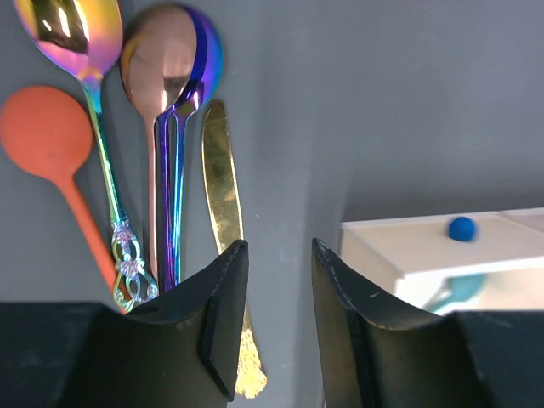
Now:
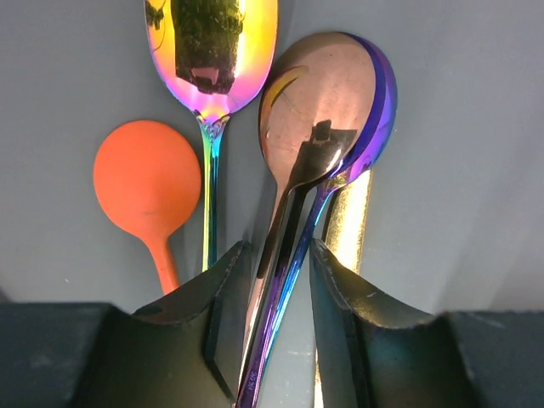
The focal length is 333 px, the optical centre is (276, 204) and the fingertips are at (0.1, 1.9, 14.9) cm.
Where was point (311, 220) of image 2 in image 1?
[180, 143]
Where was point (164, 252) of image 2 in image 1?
[72, 188]
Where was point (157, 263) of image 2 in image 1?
[67, 197]
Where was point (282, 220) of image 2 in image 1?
[155, 144]
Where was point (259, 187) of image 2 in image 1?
[135, 123]
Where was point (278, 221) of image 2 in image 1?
[152, 145]
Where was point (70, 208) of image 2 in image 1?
out of view
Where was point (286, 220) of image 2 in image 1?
[160, 145]
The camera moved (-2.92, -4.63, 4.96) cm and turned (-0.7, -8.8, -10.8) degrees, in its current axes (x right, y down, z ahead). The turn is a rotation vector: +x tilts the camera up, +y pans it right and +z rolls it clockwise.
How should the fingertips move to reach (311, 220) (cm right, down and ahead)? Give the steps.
In image 1: (180, 143)
Lens distortion: small
With the camera's turn undone = (180, 143) rotated by (0.7, 8.8, 10.8) degrees = (246, 129)
Disparity in y = 129 - 220 = -91 px
Pixels from centre = 129 - 204 = -75 px
Depth = (focal length × move down - pixels from centre × move ahead) / disparity = (333 × (-4.63) - (-75) × 4.96) / (-91) = (-1541.79 - (-372)) / (-91) = -1169.79 / (-91) = 12.9 cm
Right of the camera = (x - centre x) × depth / focal length = (311 - 276) × 12.9 / 333 = 1.4 cm
Down from the camera = (y - centre y) × depth / focal length = (220 - 204) × 12.9 / 333 = 0.6 cm
From the fingertips = (right, down, depth) - fingertips = (1.4, 0.6, 12.9) - (0.1, 1.9, 14.9) = (1.3, -1.3, -2.0) cm
If I closed now, would that point be between the fingertips? no
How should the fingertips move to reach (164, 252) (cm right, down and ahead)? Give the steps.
In image 1: (72, 188)
Lens distortion: small
With the camera's turn undone = (72, 188) rotated by (0.7, 8.8, 10.8) degrees = (143, 155)
Disparity in y = 155 - 252 = -97 px
Pixels from centre = 155 - 204 = -49 px
Depth = (focal length × move down - pixels from centre × move ahead) / disparity = (333 × (-4.63) - (-49) × 4.96) / (-97) = (-1541.79 - (-243.04)) / (-97) = -1298.75 / (-97) = 13.4 cm
Right of the camera = (x - centre x) × depth / focal length = (164 - 276) × 13.4 / 333 = -4.5 cm
Down from the camera = (y - centre y) × depth / focal length = (252 - 204) × 13.4 / 333 = 1.9 cm
From the fingertips = (right, down, depth) - fingertips = (-4.5, 1.9, 13.4) - (0.1, 1.9, 14.9) = (-4.6, 0.0, -1.5) cm
If I closed now, would that point be between the fingertips? maybe
